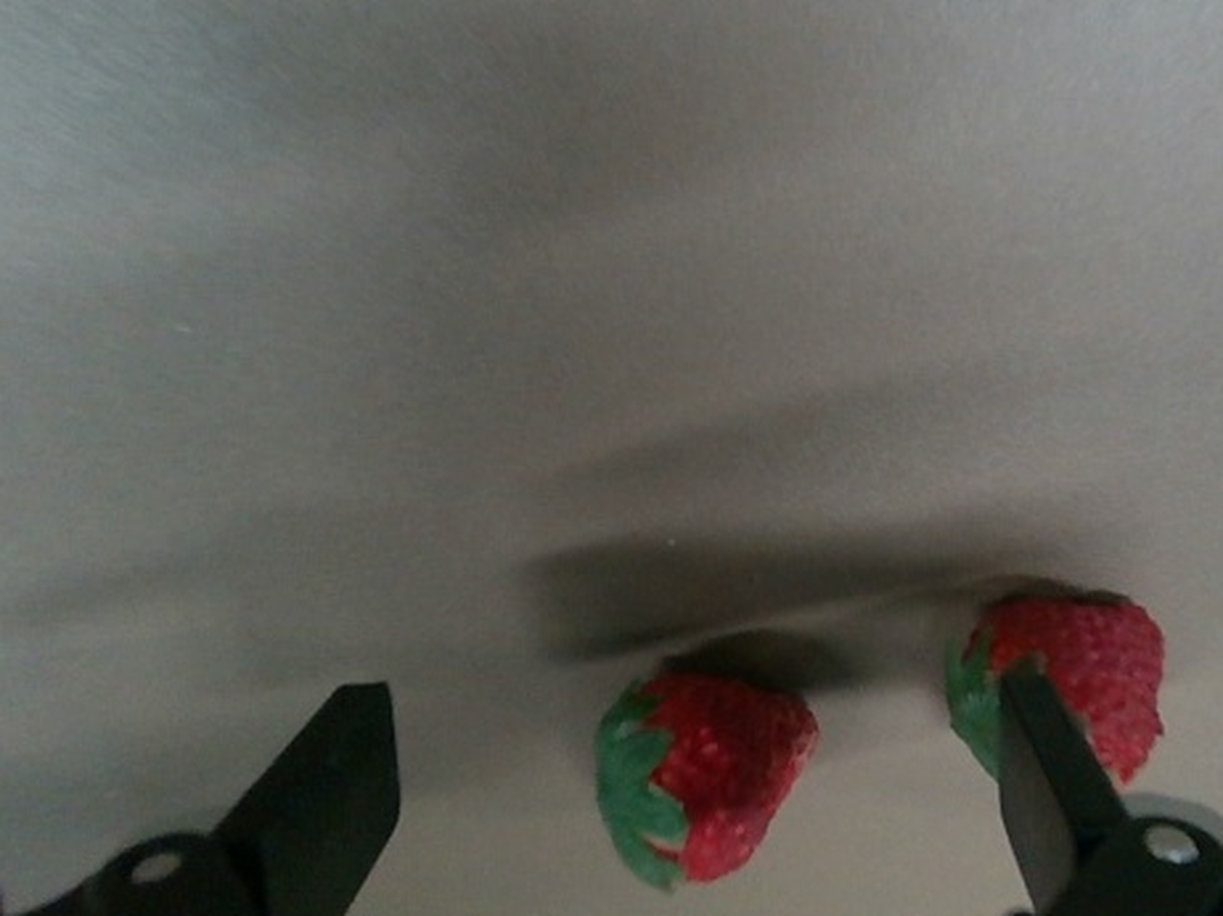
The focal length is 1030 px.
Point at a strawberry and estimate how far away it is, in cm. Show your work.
Location: (702, 755)
Opposite edges: (630, 869), (739, 681)
Span in pixels = √((739 − 630)² + (869 − 681)²) = 217 px
Actual span ≈ 3.2 cm
Depth = focal length × actual span / span in pixels = 1030 × 3.2 / 217 = 15.2 cm
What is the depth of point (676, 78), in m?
0.138
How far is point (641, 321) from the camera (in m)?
0.151
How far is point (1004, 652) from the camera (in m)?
0.157
